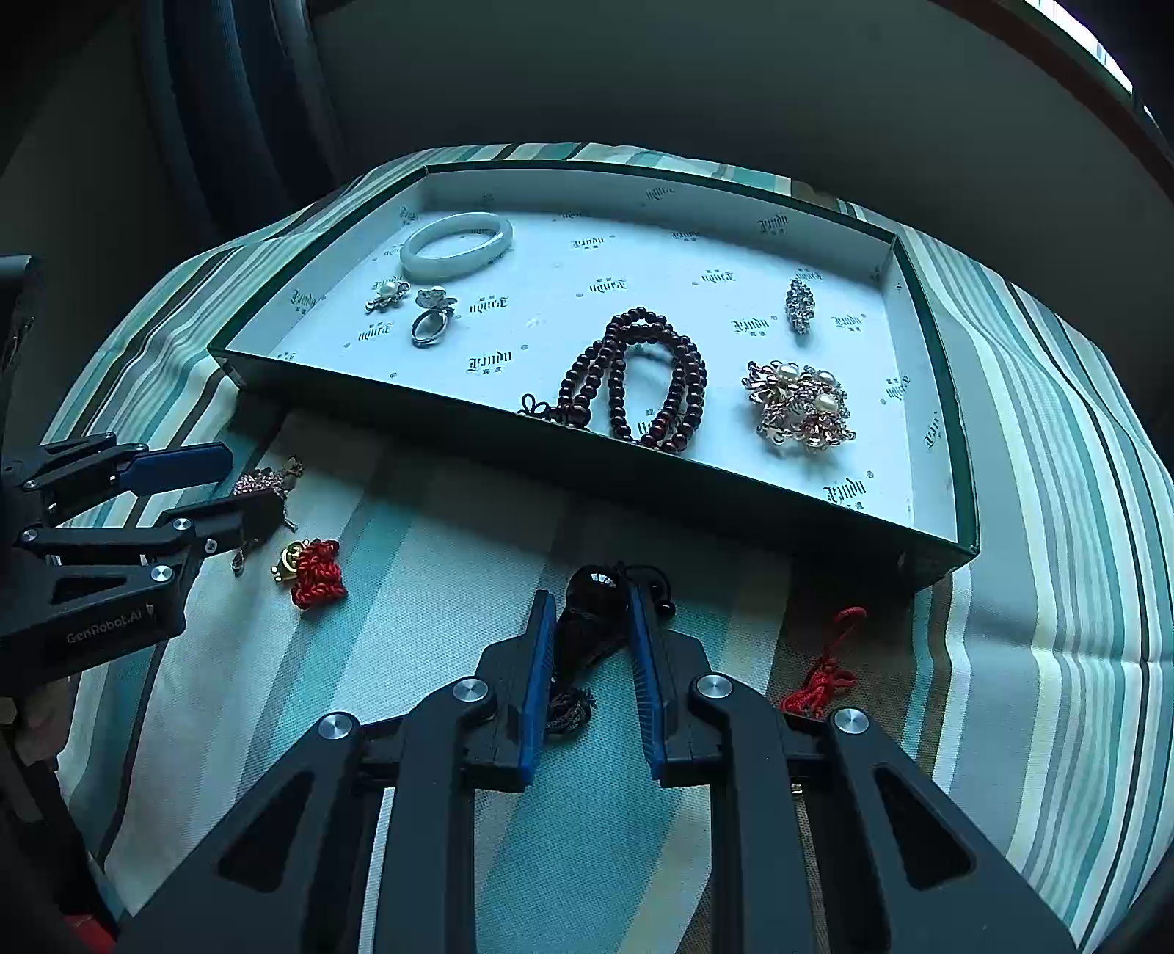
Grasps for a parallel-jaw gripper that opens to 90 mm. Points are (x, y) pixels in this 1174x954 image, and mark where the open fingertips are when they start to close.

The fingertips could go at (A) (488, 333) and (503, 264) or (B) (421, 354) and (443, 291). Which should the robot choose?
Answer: B

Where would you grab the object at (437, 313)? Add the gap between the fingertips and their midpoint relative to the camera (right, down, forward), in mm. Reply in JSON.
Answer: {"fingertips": [[415, 343], [455, 294]], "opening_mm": 38, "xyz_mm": [-74, -82, 192]}

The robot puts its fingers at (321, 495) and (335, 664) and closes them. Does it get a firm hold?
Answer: Yes

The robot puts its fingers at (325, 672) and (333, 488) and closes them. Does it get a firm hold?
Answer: Yes

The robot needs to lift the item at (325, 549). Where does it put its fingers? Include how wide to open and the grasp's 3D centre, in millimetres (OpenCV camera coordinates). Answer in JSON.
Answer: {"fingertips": [[317, 643], [335, 512]], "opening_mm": 48, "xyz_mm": [-90, 28, 131]}

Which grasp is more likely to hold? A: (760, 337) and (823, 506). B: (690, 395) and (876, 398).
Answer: A

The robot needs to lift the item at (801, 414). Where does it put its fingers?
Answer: [[758, 343], [843, 492]]

